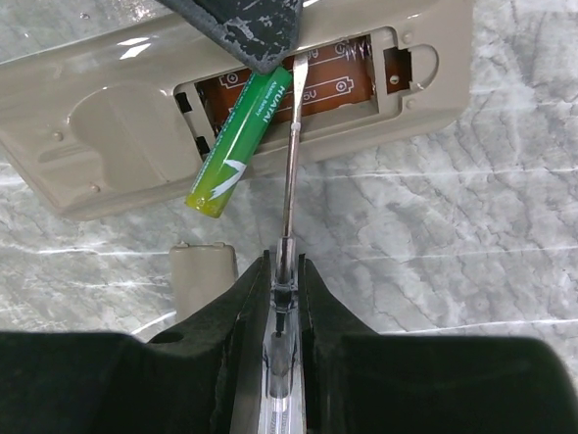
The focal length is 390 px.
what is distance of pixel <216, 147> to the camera 9.8 cm.
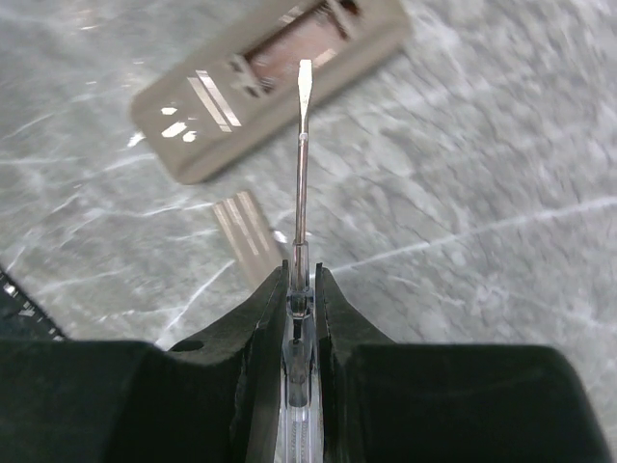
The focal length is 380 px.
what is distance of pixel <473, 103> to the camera 19.1 cm.
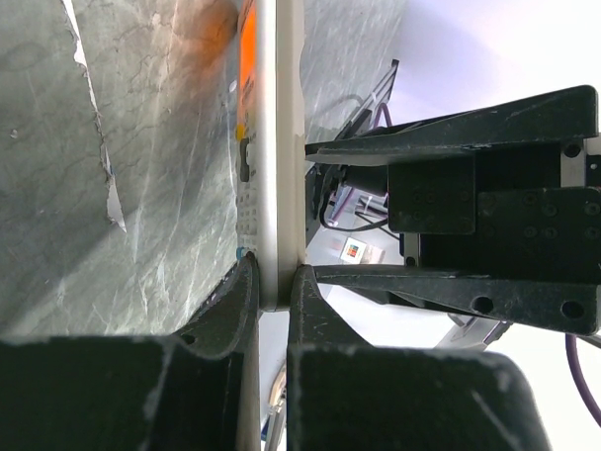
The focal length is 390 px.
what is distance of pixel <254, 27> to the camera 13.1 cm.
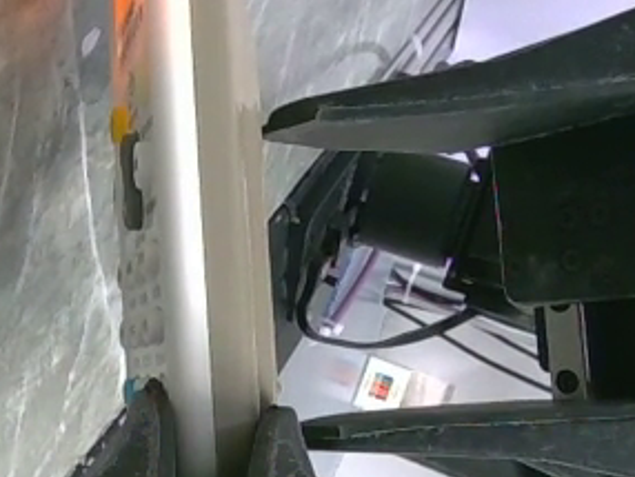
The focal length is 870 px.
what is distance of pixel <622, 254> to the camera 19.3 cm.
